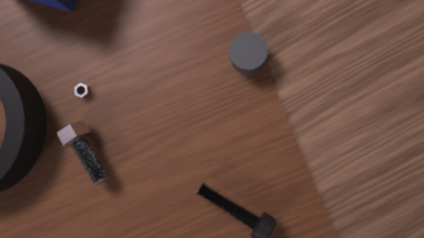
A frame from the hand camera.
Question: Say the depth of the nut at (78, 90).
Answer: Roughly 9.5 inches.

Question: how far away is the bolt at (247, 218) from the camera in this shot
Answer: Looks like 8.3 inches.

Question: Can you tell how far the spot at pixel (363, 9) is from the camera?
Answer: Depth: 8.8 inches.

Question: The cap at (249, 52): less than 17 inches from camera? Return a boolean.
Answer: True

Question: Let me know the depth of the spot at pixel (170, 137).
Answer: That's 9.2 inches.

